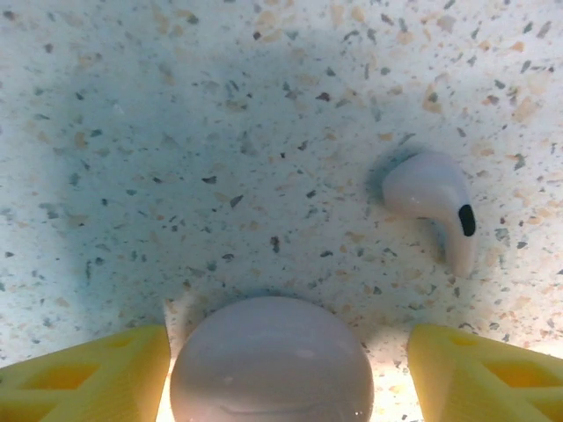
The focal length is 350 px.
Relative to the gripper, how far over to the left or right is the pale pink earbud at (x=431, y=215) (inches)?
right: 1.2
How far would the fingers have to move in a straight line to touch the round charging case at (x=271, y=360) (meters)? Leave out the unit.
0.021
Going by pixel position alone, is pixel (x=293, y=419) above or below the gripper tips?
below
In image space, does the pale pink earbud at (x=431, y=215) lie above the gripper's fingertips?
yes
